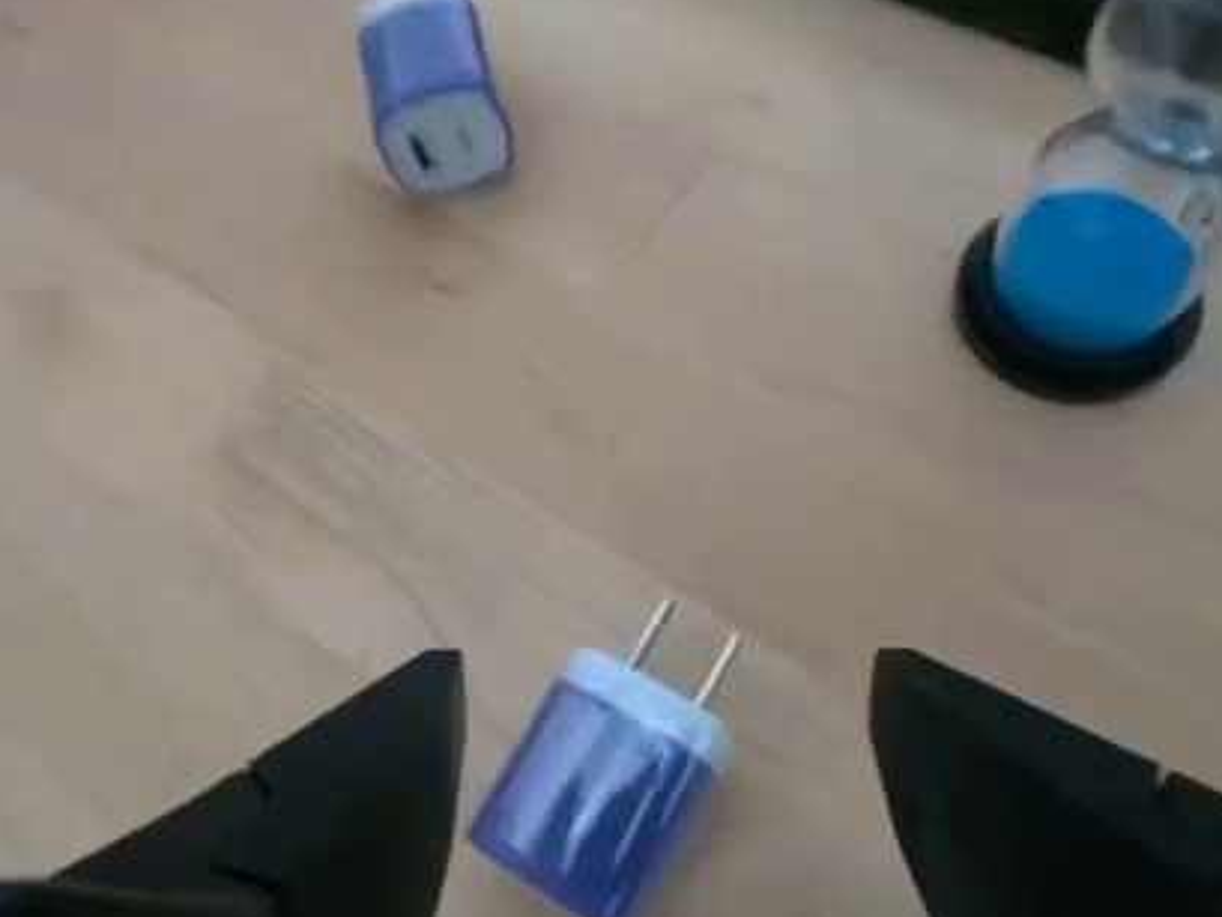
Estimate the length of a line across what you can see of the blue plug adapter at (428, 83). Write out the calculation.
True span ~ 2.6 cm
Edges: (368, 98), (487, 69)
Apparent span = sqrt((487 - 368)**2 + (98 - 69)**2) = 122 px
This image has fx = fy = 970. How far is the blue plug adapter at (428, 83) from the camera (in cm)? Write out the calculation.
Depth = focal length * true span / apparent span = 970 * 2.6 / 122 = 20.7 cm
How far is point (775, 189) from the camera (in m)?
0.218
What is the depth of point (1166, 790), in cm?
7.1
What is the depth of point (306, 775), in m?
0.073
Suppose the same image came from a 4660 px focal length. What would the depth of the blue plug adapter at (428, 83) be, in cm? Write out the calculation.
Depth = focal length * true span / apparent span = 4660 * 2.6 / 122 = 99.3 cm
